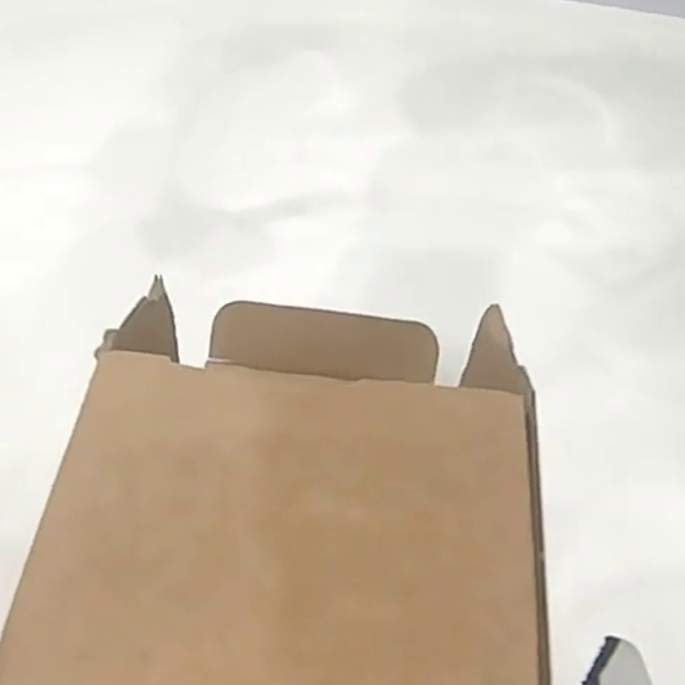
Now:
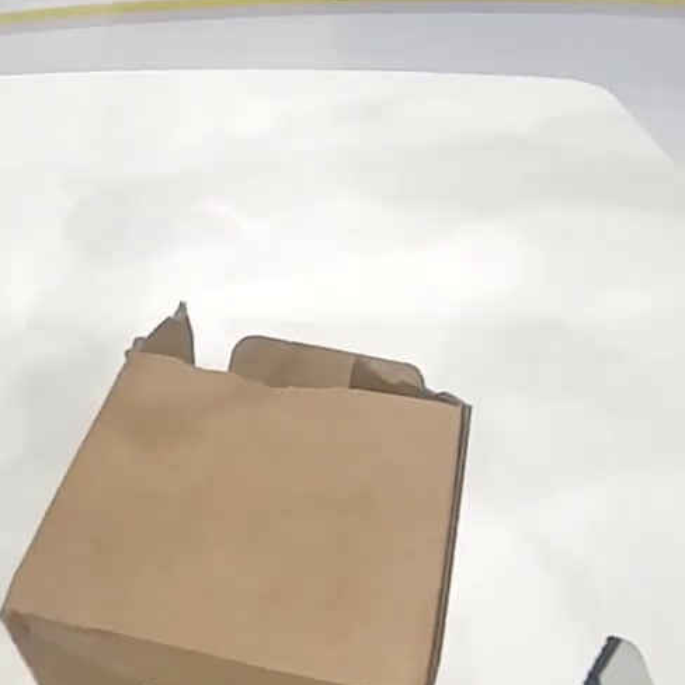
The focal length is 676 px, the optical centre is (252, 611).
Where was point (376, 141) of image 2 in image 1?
[547, 79]
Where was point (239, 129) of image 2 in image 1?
[394, 50]
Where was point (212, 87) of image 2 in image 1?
[375, 1]
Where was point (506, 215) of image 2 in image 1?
[679, 182]
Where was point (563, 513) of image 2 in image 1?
[663, 540]
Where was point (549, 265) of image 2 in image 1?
out of view
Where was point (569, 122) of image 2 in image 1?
out of view
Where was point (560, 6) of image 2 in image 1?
out of view
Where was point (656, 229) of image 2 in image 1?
out of view
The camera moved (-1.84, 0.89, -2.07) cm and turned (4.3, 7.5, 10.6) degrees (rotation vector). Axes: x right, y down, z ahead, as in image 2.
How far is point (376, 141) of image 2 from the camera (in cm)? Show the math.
Match in image 1: (547, 79)
Lens distortion: too large to triangulate
Depth by eye ≈ 40.7 cm
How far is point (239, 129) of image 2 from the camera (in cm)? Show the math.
Match in image 1: (394, 50)
Lens distortion: too large to triangulate
Depth by eye ≈ 41.2 cm
